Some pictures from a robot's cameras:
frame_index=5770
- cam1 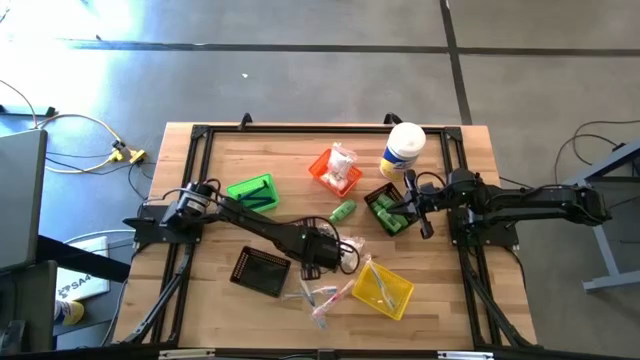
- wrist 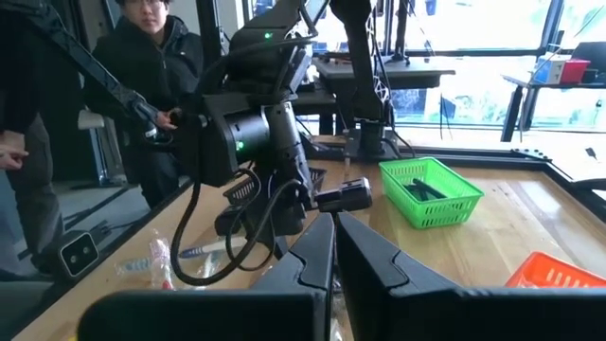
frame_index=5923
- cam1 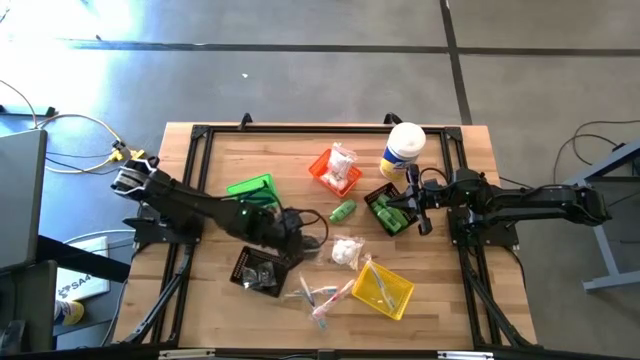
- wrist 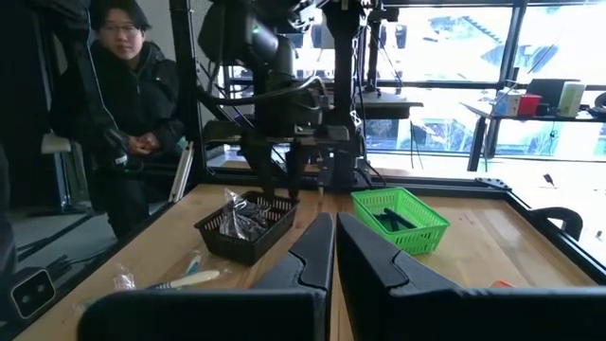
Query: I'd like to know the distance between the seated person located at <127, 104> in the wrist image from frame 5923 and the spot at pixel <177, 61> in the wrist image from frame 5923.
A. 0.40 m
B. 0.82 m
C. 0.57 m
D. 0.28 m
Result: B.
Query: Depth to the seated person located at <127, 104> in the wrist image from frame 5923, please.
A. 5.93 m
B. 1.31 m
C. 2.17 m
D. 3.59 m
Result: B.
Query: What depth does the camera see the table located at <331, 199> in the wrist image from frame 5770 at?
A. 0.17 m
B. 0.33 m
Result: B.
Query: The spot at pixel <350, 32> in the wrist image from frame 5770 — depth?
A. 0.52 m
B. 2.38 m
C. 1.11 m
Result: A.
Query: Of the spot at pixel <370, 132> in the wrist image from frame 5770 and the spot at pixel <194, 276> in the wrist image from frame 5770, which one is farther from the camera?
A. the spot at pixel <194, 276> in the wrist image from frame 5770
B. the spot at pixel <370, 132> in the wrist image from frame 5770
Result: B.
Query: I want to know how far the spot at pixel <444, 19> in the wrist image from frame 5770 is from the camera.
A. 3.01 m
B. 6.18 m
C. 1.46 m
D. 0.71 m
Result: A.
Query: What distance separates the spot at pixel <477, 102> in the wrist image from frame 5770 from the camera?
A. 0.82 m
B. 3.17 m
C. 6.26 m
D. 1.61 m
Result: B.
